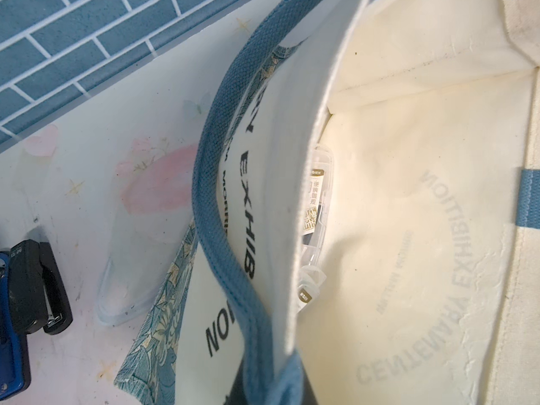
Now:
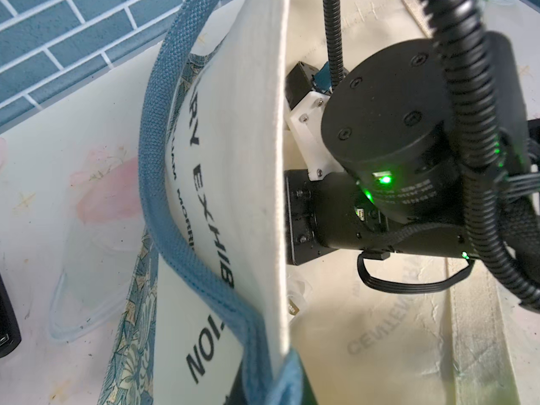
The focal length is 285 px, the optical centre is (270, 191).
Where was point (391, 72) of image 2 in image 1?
moved
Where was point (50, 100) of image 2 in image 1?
[97, 88]
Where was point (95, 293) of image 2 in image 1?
[139, 282]
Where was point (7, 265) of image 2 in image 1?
[60, 248]
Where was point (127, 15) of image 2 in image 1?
[172, 2]
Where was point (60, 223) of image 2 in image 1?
[107, 211]
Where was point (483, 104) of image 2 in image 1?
moved
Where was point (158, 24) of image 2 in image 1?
[202, 10]
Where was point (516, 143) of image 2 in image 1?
moved
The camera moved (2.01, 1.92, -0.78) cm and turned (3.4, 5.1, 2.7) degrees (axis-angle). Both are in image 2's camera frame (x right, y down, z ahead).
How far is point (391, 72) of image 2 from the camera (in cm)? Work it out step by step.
In image 1: it moved, so can't triangulate
Depth ≈ 11.5 cm
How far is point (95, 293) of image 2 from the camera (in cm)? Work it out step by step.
In image 1: (139, 282)
Lens distortion: small, but non-square pixels can throw off triangulation
Depth ≈ 32.5 cm
